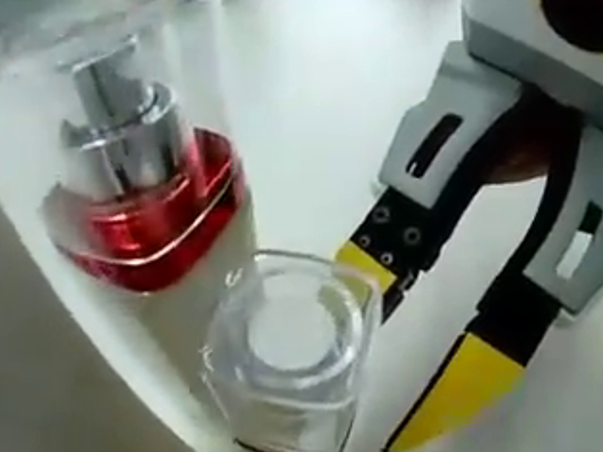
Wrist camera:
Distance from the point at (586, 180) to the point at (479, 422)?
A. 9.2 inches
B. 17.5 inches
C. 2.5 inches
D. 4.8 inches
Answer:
D
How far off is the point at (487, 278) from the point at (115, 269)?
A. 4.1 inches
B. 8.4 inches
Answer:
B
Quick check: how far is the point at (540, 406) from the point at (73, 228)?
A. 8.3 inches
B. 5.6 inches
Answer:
A
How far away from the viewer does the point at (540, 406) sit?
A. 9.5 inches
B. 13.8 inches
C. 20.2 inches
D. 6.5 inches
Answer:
D
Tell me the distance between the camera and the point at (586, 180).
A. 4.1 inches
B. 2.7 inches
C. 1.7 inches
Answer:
A
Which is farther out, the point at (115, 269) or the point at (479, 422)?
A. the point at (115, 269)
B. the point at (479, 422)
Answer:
B
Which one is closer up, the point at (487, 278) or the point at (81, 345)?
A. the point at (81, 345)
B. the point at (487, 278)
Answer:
A
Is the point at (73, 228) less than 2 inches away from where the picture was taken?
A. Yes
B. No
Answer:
B
